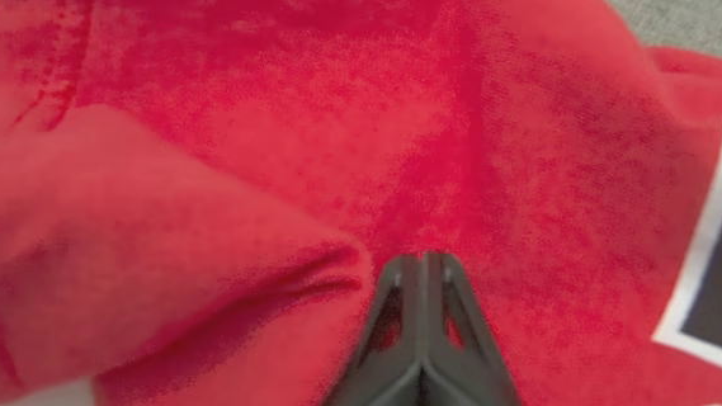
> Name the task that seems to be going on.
Handling or folding a garment
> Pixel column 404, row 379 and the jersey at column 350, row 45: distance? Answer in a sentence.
A string stretched from pixel column 404, row 379 to the jersey at column 350, row 45 would measure 2.8 inches.
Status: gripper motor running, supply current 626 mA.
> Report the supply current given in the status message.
The supply current is 626 mA.
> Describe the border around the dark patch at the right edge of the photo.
The dark patch has a plain white border.
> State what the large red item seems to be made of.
Soft fabric
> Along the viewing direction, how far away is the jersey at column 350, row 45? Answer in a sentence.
The camera sees the jersey at column 350, row 45 at a depth of 4.8 inches.
